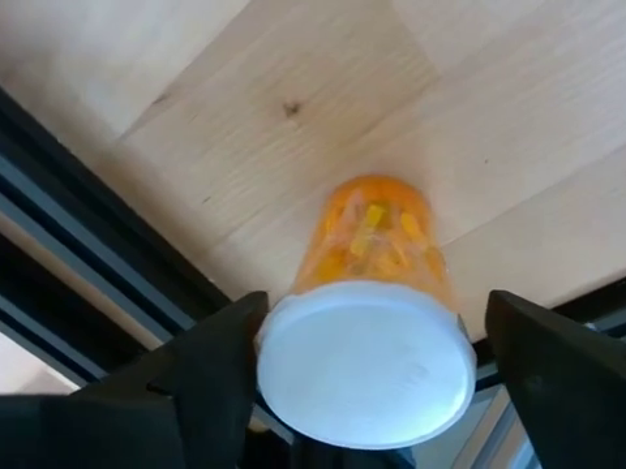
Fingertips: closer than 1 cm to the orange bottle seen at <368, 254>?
No.
